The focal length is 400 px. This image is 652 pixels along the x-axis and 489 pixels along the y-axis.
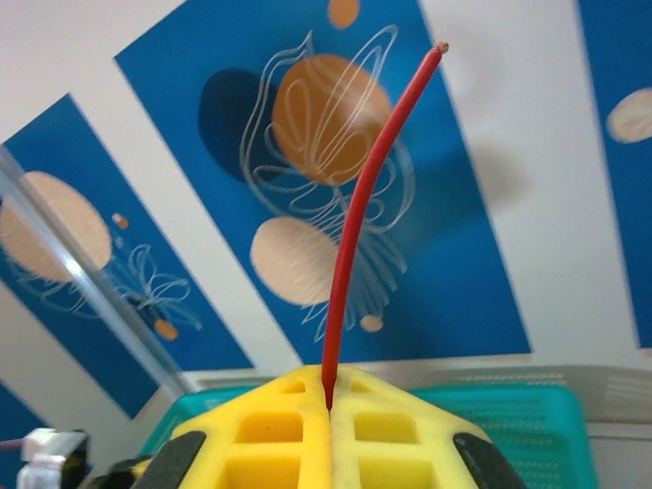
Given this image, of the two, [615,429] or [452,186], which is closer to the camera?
[452,186]

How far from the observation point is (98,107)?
624 millimetres

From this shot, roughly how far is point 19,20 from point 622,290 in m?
0.908

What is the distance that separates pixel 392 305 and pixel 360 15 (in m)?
0.400

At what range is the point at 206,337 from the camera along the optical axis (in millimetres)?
865

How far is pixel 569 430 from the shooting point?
1.680ft

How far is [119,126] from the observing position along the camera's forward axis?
63.0cm

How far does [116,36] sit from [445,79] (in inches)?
17.55

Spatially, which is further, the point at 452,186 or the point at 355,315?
the point at 355,315

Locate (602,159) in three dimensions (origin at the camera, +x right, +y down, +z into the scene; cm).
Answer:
(29.1, -8.9, 41.4)

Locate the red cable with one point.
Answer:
(357, 204)

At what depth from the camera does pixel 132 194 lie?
0.703 metres

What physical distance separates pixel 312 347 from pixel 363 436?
69.9 centimetres

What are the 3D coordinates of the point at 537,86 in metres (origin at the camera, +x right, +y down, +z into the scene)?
(0.215, -0.160, 0.400)

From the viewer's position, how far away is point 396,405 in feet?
0.237

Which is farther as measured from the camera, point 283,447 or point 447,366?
point 447,366

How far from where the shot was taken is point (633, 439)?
1.810 ft

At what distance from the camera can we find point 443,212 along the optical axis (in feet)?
1.676
